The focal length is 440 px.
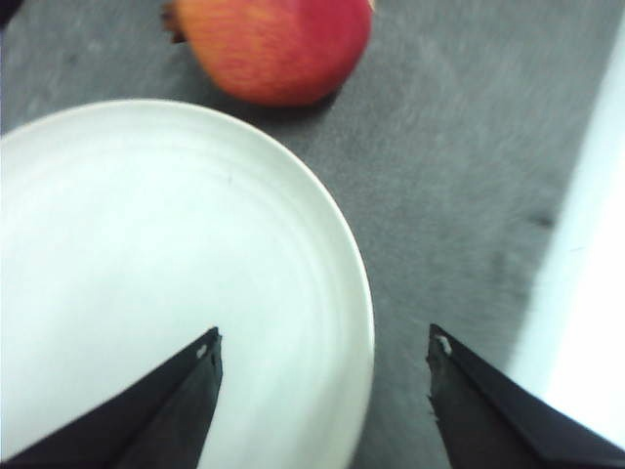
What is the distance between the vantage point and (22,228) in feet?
0.689

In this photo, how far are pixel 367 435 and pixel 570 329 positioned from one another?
93 millimetres

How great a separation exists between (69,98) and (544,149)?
0.783 feet

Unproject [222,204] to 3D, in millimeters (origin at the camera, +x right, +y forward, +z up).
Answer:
(-48, 207, 14)

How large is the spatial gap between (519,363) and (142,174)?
0.189 metres

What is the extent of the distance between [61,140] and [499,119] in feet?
0.705

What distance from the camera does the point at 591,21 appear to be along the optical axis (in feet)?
0.746

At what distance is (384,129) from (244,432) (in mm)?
148

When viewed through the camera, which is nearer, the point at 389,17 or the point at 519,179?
the point at 519,179

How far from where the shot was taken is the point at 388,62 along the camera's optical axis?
0.748 ft

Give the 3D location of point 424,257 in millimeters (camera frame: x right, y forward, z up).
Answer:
(44, 196, -10)

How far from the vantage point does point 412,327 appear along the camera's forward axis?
187 millimetres

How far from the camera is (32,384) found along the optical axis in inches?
7.30

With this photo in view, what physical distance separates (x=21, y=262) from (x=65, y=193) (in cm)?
3.7

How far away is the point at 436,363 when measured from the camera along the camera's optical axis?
0.373 ft

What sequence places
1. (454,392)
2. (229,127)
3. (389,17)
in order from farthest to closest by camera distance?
(389,17)
(229,127)
(454,392)

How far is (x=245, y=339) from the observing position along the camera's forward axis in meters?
0.187

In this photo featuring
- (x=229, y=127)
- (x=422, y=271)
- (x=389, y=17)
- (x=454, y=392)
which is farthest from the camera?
(x=389, y=17)

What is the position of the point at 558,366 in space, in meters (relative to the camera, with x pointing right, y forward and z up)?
(0.093, 0.179, -0.053)

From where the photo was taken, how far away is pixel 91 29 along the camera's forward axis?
247 millimetres

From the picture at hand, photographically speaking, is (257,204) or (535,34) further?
(535,34)

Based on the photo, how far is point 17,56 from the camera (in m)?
0.246

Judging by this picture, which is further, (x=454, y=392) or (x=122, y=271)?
(x=122, y=271)
